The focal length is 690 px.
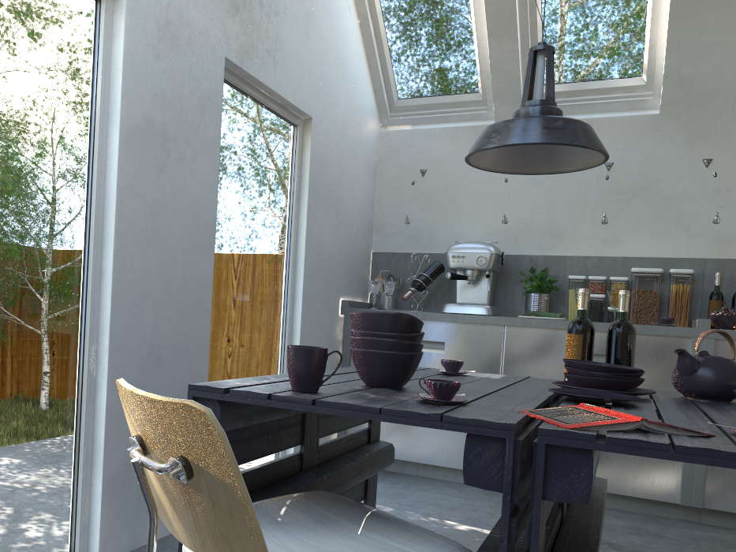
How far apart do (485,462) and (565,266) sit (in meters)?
3.48

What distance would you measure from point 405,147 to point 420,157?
0.44 feet

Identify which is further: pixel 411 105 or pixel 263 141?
pixel 411 105

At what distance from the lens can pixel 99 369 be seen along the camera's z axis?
243cm

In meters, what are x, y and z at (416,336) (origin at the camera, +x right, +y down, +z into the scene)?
(0.13, 0.17, 1.91)

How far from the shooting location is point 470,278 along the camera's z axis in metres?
4.56

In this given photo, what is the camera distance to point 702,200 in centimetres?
449

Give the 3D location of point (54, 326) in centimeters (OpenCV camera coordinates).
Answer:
(-109, 17, 229)

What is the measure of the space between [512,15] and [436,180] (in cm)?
114

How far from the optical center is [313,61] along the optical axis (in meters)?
4.08

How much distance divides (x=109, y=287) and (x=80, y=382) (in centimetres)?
36

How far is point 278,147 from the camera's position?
152 inches

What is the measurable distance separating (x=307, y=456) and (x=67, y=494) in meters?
0.91

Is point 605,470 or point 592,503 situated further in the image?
point 605,470

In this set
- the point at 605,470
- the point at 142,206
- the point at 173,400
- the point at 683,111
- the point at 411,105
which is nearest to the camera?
the point at 173,400

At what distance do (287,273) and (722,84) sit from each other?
9.02ft

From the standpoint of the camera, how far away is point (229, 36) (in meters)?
3.19

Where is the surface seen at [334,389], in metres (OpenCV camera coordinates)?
(-0.09, 0.30, 1.81)

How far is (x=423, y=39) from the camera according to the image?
4.84 meters

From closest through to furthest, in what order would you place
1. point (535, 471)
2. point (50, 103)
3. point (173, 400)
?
point (173, 400), point (535, 471), point (50, 103)

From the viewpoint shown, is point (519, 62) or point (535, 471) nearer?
point (535, 471)

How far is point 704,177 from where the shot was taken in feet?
14.7

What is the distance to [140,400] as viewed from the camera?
4.18 feet
